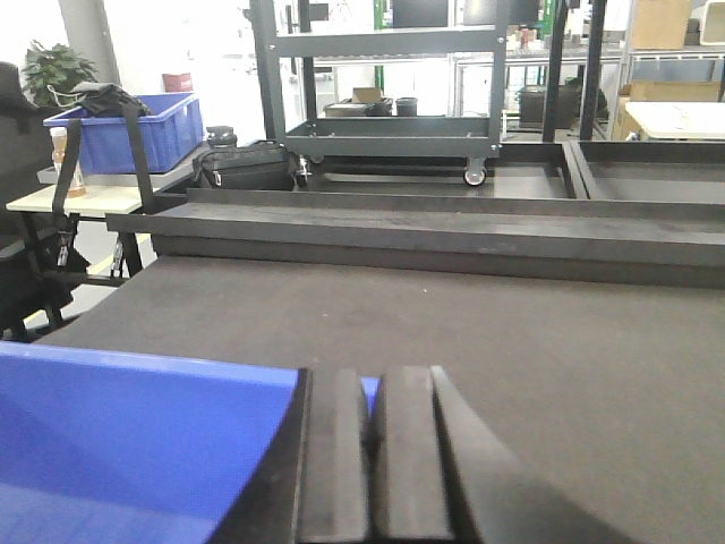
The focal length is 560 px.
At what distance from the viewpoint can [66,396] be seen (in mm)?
521

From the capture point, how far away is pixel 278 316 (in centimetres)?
88.7

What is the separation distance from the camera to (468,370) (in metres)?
0.73

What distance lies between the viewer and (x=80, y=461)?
54.9 cm

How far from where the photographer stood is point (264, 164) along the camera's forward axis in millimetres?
1649

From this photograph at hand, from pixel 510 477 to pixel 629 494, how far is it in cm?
55.9

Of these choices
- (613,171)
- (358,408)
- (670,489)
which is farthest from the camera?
(613,171)

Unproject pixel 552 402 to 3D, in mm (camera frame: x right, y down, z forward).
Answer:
(226, 177, 666)

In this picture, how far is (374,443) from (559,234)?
1038 mm

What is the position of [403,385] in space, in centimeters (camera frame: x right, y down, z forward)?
(0.8, 2.4, 10.2)

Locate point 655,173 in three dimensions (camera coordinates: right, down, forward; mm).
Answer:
(899, -240, 1727)

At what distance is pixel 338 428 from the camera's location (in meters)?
0.09

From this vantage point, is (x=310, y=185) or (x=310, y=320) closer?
(x=310, y=320)

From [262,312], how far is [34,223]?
48.40 inches

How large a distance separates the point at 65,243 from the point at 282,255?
946 millimetres

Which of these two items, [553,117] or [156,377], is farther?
[553,117]

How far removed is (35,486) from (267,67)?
131.4 centimetres

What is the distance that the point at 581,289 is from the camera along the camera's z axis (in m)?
0.90

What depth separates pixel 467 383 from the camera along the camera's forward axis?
70.6 cm

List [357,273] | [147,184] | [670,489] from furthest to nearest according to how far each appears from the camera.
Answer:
[147,184], [357,273], [670,489]

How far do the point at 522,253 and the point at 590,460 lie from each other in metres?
0.41

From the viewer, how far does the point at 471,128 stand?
6.247 feet

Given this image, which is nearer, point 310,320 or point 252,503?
point 252,503
